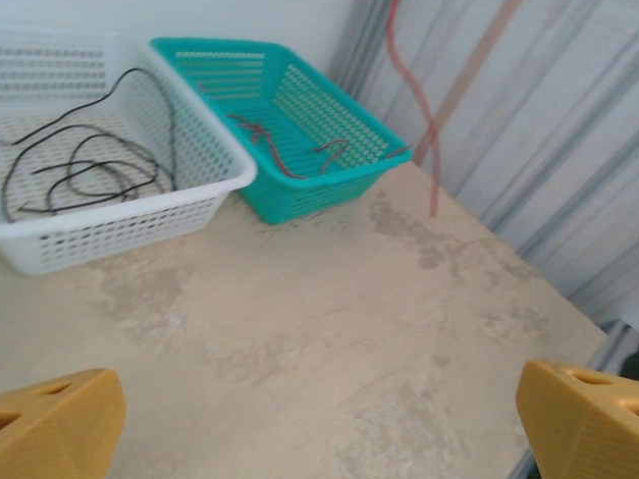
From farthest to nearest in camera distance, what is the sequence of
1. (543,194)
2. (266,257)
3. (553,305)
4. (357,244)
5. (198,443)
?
1. (543,194)
2. (553,305)
3. (357,244)
4. (266,257)
5. (198,443)

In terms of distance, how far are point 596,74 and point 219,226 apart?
2.021 feet

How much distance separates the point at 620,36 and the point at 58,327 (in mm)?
808

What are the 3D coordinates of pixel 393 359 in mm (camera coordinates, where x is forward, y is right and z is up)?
(452, 84, -136)

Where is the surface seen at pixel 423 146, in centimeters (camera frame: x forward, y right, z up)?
(86.2, 22.5, 20.2)

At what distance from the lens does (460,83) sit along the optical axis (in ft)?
2.526

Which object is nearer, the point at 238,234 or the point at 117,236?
the point at 117,236

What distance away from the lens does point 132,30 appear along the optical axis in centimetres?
64.1

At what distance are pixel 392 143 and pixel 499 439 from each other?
1.351ft

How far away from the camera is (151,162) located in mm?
525

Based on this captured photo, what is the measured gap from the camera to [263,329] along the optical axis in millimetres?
419

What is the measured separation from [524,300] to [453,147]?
1.144 ft

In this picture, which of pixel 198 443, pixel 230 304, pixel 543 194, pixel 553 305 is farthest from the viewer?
pixel 543 194

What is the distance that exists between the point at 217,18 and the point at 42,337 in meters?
0.620

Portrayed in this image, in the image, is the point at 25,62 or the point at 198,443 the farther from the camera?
the point at 25,62

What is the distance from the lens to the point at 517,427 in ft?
1.448

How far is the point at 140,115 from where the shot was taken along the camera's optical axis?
1.821ft

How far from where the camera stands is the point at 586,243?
0.679m

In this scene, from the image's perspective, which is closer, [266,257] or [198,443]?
[198,443]

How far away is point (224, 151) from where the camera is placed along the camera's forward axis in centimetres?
45.2

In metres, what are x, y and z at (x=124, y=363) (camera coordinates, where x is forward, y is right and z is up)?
(0.346, -0.172, -0.109)

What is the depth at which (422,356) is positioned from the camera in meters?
0.468

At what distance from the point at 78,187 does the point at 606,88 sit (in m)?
0.758
